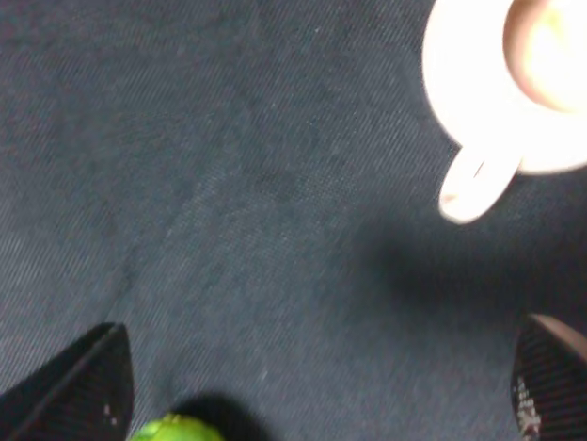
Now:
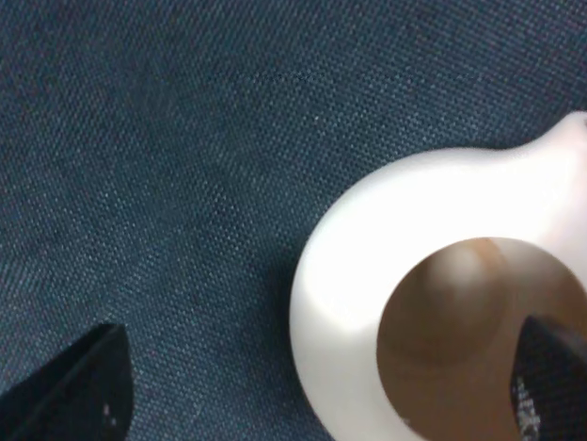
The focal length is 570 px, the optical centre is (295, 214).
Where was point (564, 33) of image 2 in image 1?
out of view
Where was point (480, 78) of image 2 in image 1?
out of view
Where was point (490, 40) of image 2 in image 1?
out of view
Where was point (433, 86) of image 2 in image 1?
out of view
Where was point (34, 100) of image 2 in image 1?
out of view
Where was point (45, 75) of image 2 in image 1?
out of view
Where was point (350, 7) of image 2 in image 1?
out of view
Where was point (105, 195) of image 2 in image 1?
out of view
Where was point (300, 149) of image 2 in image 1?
out of view
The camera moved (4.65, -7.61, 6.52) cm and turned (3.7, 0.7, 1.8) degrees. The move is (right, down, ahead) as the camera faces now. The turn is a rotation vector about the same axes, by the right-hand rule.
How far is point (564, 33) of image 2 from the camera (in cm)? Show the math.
Same point in image 1: out of view, so can't triangulate
Estimated depth ≈ 16.6 cm
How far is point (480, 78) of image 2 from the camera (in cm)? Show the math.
Same point in image 1: out of view, so can't triangulate
Estimated depth ≈ 16.8 cm
